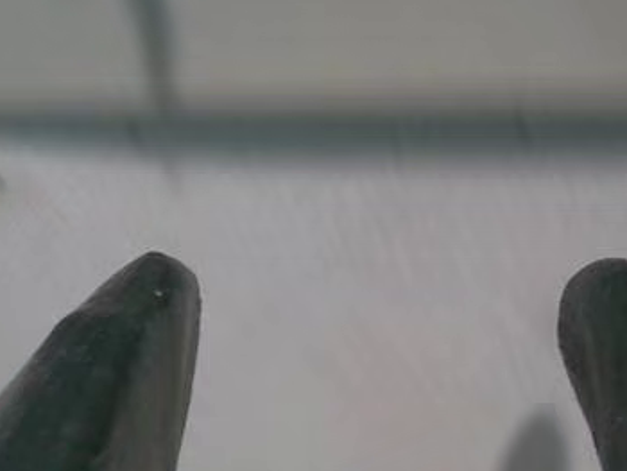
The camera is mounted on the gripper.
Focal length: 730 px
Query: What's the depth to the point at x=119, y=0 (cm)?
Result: It's roughly 15.4 centimeters from the lens.
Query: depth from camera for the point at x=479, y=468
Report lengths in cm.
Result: The depth is 16.4 centimeters.
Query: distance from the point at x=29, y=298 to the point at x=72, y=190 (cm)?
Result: 5.2 centimeters
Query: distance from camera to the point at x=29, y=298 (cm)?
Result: It's roughly 22.6 centimeters from the lens.
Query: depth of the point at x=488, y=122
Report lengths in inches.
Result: I'd say 5.0 inches.
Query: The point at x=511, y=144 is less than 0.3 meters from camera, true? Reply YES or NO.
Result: YES.
